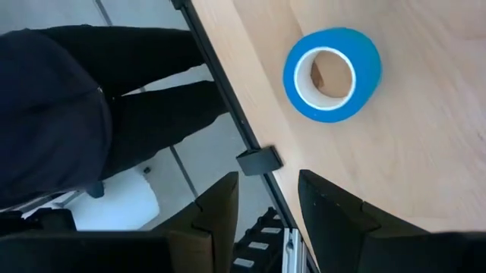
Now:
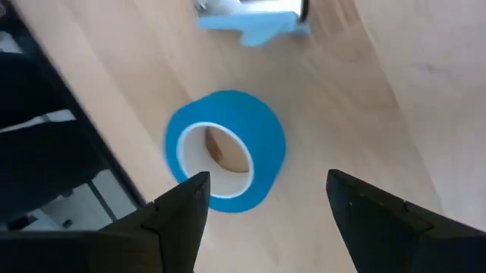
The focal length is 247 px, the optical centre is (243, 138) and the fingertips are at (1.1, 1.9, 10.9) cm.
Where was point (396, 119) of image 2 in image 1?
out of view
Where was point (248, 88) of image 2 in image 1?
[357, 25]
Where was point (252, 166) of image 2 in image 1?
[354, 82]
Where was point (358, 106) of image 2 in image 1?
[456, 37]
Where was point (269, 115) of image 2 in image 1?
[372, 48]
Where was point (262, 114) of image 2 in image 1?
[367, 47]
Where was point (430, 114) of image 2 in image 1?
out of view
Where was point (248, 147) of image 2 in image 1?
[354, 68]
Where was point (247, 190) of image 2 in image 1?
[346, 103]
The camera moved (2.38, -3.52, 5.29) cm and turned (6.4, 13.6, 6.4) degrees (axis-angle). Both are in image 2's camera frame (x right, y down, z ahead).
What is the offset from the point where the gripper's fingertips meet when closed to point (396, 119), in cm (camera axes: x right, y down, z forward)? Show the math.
Match in image 1: out of view, so can't triangulate
Depth by eye ≈ 10.6 cm
Right of the camera = (x − centre x) × depth / focal length = (396 − 243) × 10.6 / 247 = 6.6 cm
Down from the camera = (y − centre y) × depth / focal length = (119 − 138) × 10.6 / 247 = -0.8 cm
Offset = (right, down, depth) − fingertips = (6.6, -0.8, 10.6) − (1.1, 1.9, 10.9) = (5.5, -2.7, -0.3) cm
Between the fingers? no
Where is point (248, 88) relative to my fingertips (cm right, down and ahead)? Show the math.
Match in image 1: (357, 25)
Lens distortion: small
With the camera's turn undone = (357, 25) rotated by (-6.4, -13.6, -6.4) degrees = (279, 56)
Disparity in y = 56 − 88 = -32 px
Pixels from centre = 56 − 138 = -82 px
Depth = (focal length × move down − pixels from centre × move ahead) / disparity = (247 × (-3.52) − (-82) × 5.29) / (-32) = (-869.44 − (-433.78)) / (-32) = -435.66 / (-32) = 13.6 cm
Right of the camera = (x − centre x) × depth / focal length = (248 − 243) × 13.6 / 247 = 0.3 cm
Down from the camera = (y − centre y) × depth / focal length = (88 − 138) × 13.6 / 247 = -2.8 cm
Offset = (right, down, depth) − fingertips = (0.3, -2.8, 13.6) − (1.1, 1.9, 10.9) = (-0.8, -4.7, 2.7) cm
Between the fingers? no
